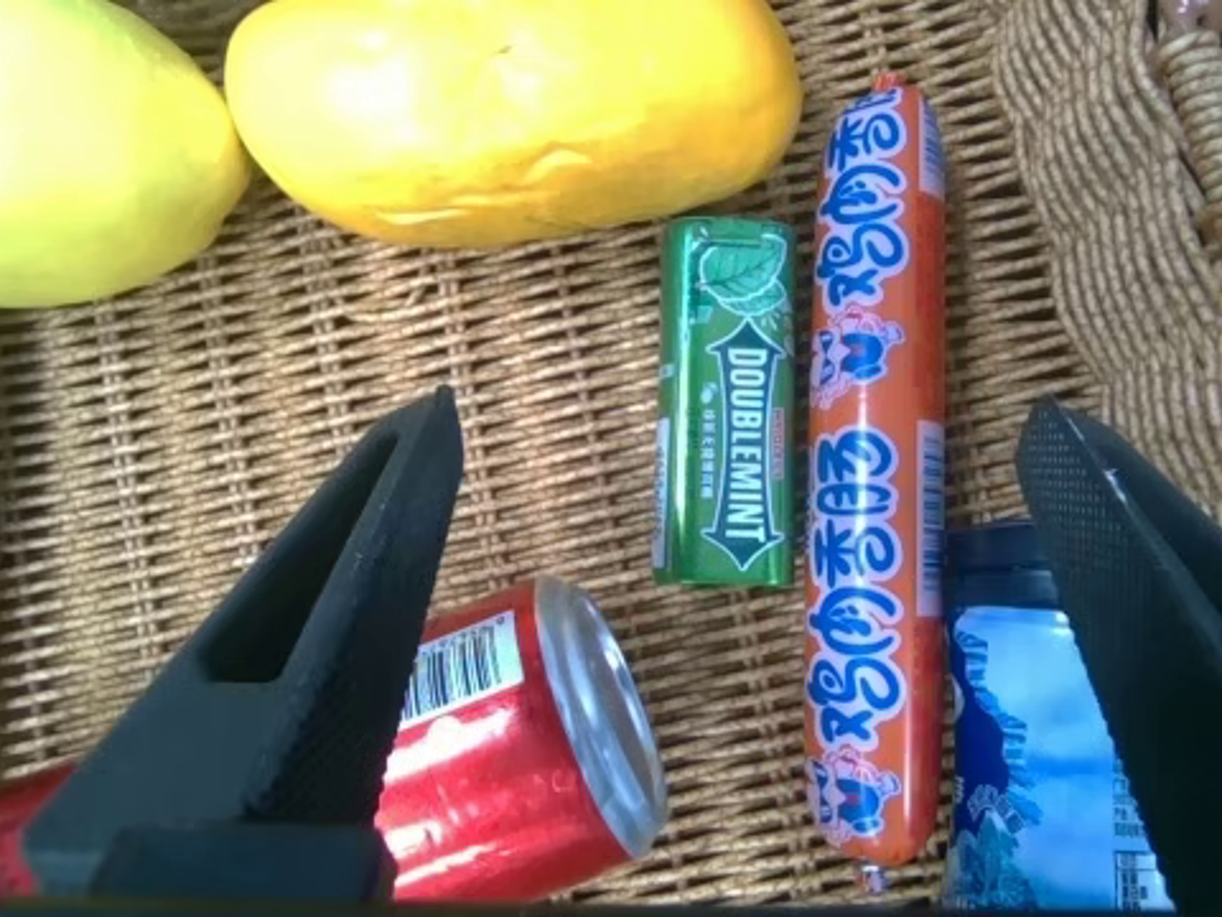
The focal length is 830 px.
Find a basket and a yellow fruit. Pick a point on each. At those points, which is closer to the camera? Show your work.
Basket: pixel (164, 408), depth: about 20.8 cm
Yellow fruit: pixel (464, 123), depth: about 15.9 cm
Depths: 15.9 < 20.8
Closer: yellow fruit
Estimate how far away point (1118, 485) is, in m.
0.105
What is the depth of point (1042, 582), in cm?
15.2
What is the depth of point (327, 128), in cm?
16.3
